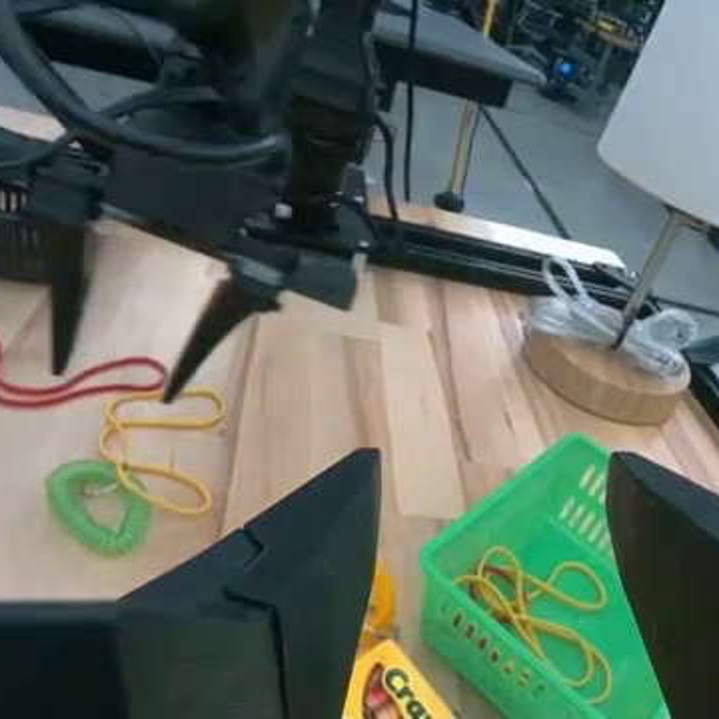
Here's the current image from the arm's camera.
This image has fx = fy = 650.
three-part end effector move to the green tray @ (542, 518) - 2 inches to the right, 6 inches down and 9 inches forward
